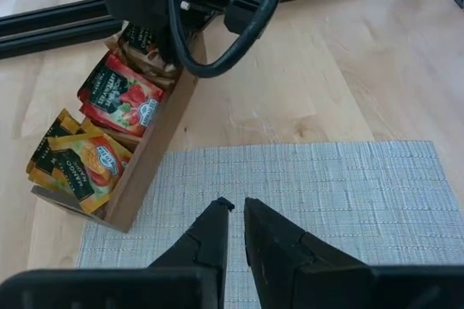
Operator: For alignment with the wooden tray at 144,163, would you move the gripper left or right?
Robot: left
Operator: How far does the arm still need to advance before the fingertips are even with the wooden tray at 144,163? Roughly is fine.
Robot: approximately 16 centimetres
